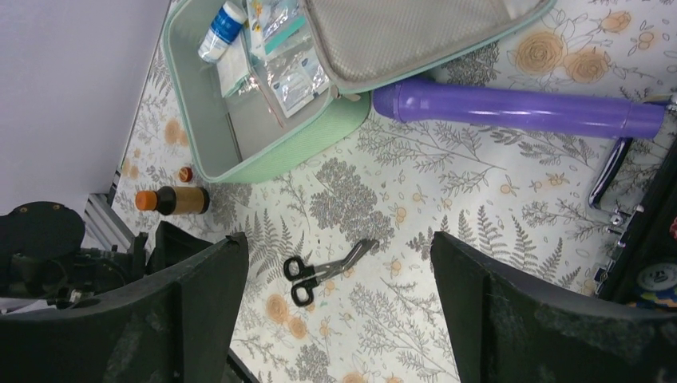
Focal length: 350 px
1. Say the depth of the scissors @ (x=323, y=271). Report lengths in inches.
Approximately 17.2 in.
2. Could you estimate how far the spot at pixel (x=532, y=59) is from the camera (inches)?
Approximately 12.5 in.
3. Quick one: the amber bottle @ (x=172, y=199) nearer the lens than the spot at pixel (x=502, y=55)?
No.
4. How far back from the lens is the medicine kit @ (x=271, y=159) (inches)?
Approximately 16.1 in.
5. Straight-line distance, the spot at pixel (x=207, y=208) to the amber bottle @ (x=172, y=199) (inches)?
Approximately 2.6 in.
